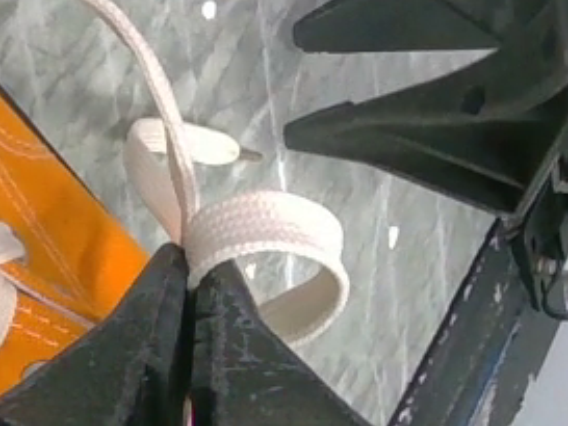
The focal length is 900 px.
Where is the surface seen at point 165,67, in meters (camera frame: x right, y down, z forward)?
(-0.037, -0.045, 0.276)

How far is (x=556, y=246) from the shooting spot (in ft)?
1.840

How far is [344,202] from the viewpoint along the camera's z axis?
0.373m

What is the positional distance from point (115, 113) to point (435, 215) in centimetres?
22.2

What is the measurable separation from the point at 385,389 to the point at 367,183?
10.0 centimetres

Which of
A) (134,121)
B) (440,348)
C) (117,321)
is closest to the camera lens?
(117,321)

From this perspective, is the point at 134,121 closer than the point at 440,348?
Yes

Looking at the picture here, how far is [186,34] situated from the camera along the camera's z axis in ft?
0.925

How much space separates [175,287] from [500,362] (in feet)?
1.408

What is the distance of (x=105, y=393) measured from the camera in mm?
86

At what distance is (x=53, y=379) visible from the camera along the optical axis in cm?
9.1

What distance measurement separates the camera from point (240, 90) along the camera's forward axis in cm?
30.8

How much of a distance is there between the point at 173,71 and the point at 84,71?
37 mm

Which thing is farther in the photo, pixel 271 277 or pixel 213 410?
pixel 271 277

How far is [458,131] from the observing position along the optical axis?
0.269 m

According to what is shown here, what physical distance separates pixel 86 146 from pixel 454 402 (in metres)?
0.293

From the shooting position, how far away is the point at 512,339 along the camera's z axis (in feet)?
1.756

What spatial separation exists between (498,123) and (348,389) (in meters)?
0.167

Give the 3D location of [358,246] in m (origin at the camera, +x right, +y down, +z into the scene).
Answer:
(0.031, 0.014, 0.385)

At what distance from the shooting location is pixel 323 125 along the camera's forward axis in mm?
286

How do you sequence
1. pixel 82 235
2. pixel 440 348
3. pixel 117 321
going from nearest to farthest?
pixel 117 321
pixel 82 235
pixel 440 348

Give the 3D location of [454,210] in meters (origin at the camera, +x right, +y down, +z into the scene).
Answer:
(0.086, -0.002, 0.461)

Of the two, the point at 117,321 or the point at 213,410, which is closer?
the point at 213,410
